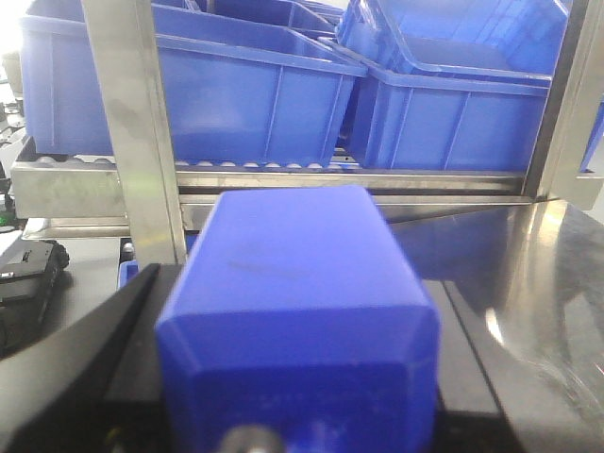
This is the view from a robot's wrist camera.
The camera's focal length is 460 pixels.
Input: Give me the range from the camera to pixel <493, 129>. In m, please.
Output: roughly 0.755 m
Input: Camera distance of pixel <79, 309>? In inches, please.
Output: roughly 60.3 in
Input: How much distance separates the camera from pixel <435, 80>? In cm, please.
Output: roughly 67.7 cm
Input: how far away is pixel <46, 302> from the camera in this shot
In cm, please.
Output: roughly 143.1 cm
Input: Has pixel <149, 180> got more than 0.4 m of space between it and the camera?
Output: yes
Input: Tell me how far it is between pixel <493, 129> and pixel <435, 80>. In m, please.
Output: roughly 0.152 m
